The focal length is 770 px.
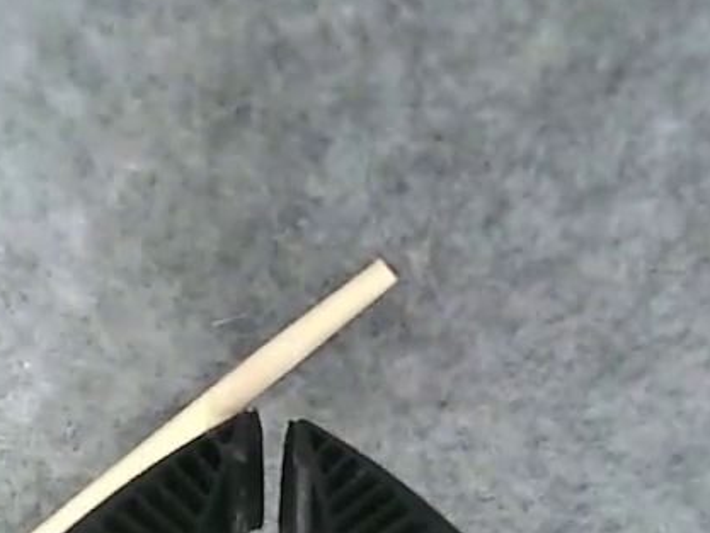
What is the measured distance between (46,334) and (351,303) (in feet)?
0.170

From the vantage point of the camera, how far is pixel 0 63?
113 mm

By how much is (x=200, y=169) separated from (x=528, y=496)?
78 mm

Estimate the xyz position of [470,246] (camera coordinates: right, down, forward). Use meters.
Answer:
(0.018, -0.003, 0.119)

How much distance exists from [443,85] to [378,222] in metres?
0.022

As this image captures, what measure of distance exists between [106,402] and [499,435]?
67 mm

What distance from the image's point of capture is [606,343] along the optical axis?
0.123m

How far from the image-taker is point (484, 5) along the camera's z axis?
4.27 inches

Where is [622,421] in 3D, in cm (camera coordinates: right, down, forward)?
(4.4, 2.6, 12.7)

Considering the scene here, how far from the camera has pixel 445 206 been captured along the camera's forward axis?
4.60 inches

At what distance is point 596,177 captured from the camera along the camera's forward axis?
115 mm

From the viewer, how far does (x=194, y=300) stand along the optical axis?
12.3 cm

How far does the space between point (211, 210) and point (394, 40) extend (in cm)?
3.7

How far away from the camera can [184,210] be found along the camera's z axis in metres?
0.118

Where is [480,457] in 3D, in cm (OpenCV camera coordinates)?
(2.1, 3.2, 13.0)

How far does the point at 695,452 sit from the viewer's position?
128mm

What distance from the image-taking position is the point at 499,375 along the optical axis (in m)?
0.125
